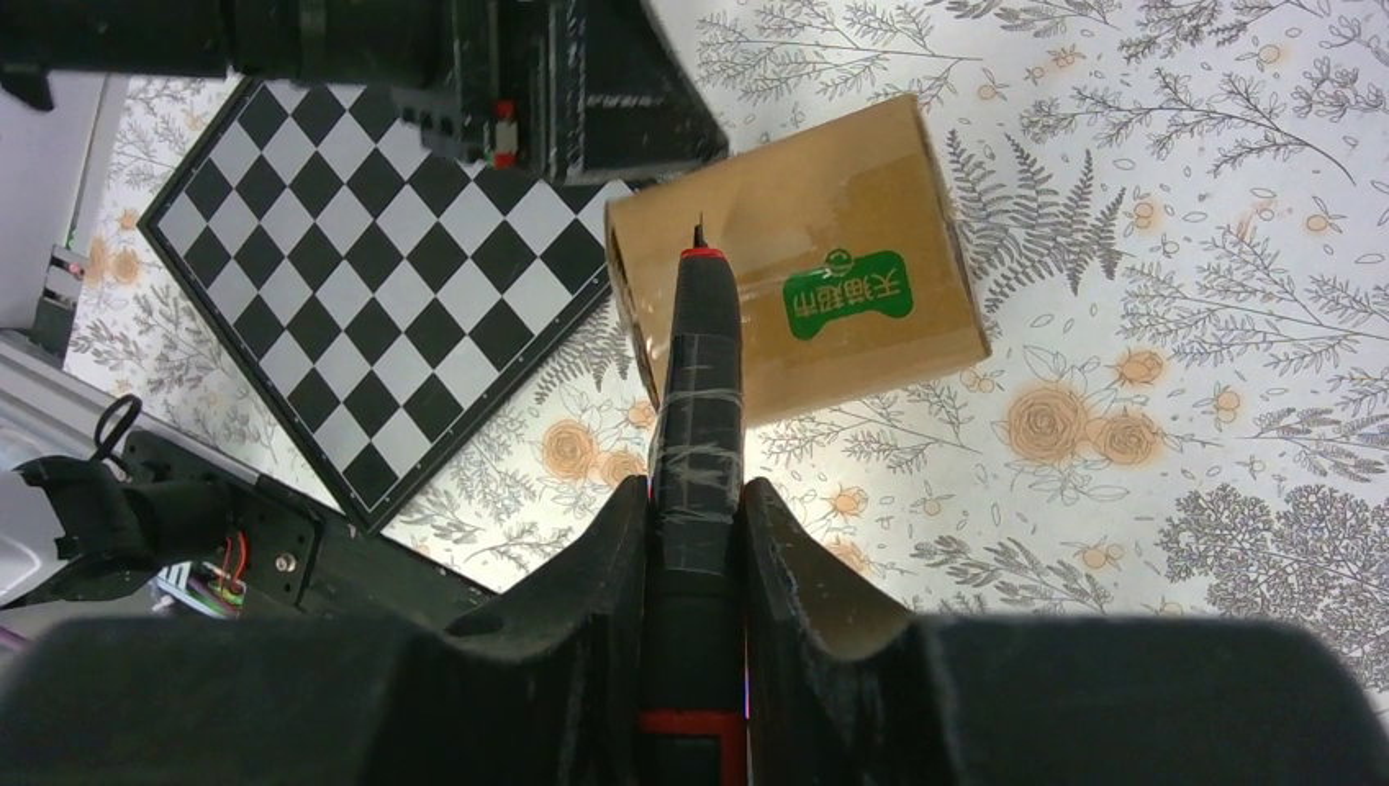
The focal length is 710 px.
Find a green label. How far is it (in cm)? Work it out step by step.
Location: (860, 285)
Opposite edges: (786, 303), (905, 275)
Apparent size = √((905 - 786)² + (303 - 275)²) = 122 px
Actual size ≈ 4.1 cm
Distance from the camera = focal length × actual size / apparent size = 710 × 4.1 / 122 = 23.9 cm
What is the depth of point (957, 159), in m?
0.400
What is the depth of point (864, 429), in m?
0.420
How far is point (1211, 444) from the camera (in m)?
0.371
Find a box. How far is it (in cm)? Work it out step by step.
Location: (823, 208)
Opposite edges: (750, 152), (834, 404)
Apparent size = √((834 - 750)² + (404 - 152)²) = 266 px
Actual size ≈ 9.2 cm
Distance from the camera = focal length × actual size / apparent size = 710 × 9.2 / 266 = 24.6 cm
